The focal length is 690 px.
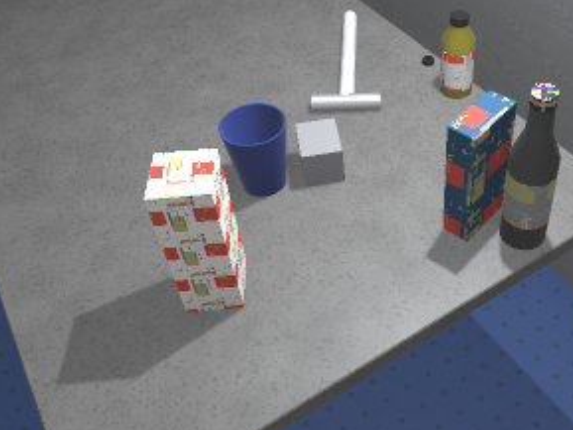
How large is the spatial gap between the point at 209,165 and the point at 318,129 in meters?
0.278

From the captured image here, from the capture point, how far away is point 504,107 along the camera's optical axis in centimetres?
78.8

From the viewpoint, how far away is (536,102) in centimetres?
71.5

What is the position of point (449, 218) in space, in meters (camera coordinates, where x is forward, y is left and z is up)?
(0.882, -0.212, -0.005)

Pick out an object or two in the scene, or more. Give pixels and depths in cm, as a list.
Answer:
- block [320,151]: 95.5 cm
- bottle [532,173]: 76.6 cm
- cup [260,159]: 92.7 cm

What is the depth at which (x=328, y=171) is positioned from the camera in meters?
0.976

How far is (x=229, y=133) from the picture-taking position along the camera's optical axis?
0.967 meters

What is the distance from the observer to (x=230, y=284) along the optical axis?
0.829 metres

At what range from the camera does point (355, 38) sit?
48.10 inches

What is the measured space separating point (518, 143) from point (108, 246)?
1.817ft

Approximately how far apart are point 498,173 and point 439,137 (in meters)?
0.192

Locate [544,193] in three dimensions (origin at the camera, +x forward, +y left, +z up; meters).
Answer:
(0.788, -0.305, 0.026)

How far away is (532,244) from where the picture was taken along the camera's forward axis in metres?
0.854

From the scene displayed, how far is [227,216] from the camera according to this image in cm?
79.7

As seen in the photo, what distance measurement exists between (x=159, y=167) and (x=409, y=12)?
1.234 m
